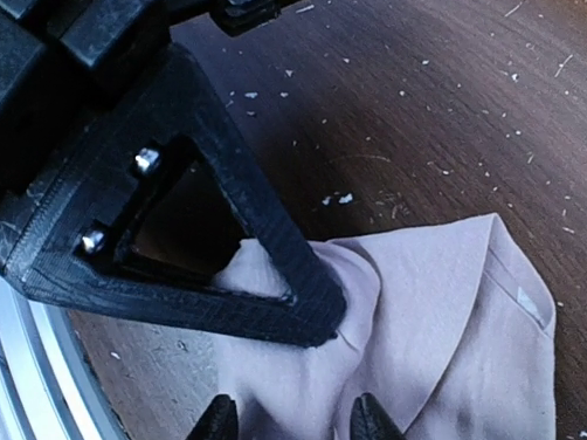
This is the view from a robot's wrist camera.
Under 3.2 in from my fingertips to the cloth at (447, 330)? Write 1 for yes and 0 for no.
1

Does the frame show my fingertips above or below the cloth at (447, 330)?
below

